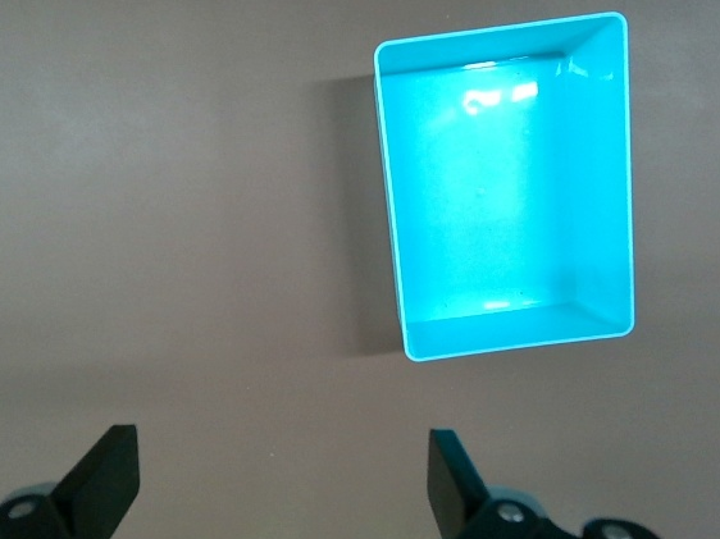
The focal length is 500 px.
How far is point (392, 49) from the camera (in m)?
0.481
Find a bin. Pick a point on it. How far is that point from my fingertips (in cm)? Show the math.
Where the fingertips would meet: pixel (288, 438), depth ≈ 16.4 cm
Bin: pixel (504, 186), depth ≈ 58.8 cm
Forward = object depth − fingertip depth = 58.8 − 16.4 = 42.4 cm
Right of the fingertips ≈ 22.9 cm
Down from the fingertips ≈ -14.5 cm
Distance = √(forward² + right² + down²) = √(42.4² + 22.9² + (-14.5)²) = 50.3 cm
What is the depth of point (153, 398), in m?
0.631
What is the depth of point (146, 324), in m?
0.615
